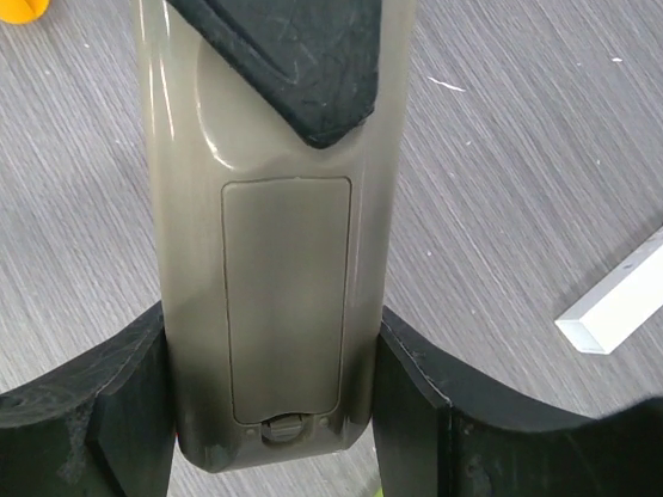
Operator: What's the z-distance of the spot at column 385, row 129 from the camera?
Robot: 92 millimetres
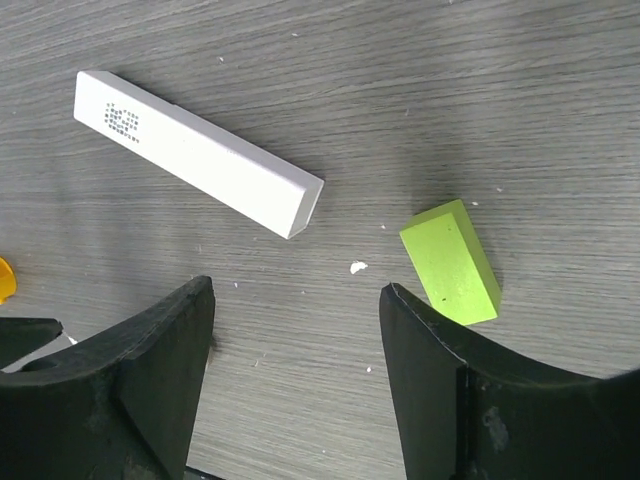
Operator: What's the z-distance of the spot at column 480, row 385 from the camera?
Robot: 66 millimetres
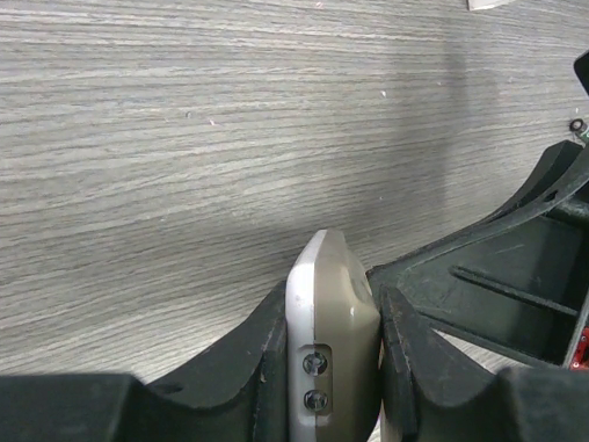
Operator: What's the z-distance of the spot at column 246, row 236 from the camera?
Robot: 213 millimetres
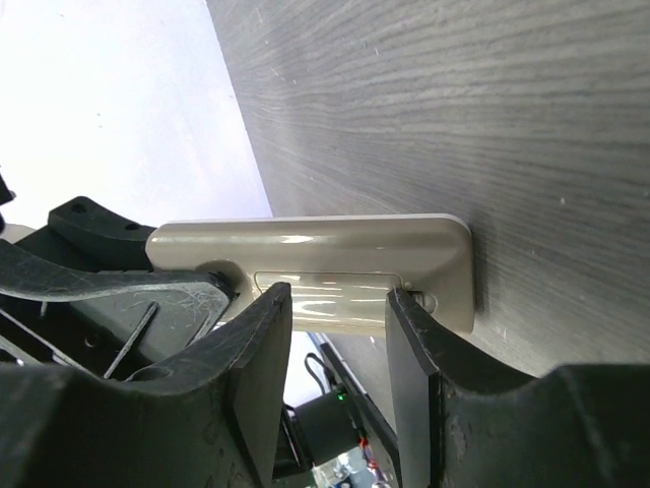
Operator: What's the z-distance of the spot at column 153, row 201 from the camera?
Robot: 635 millimetres
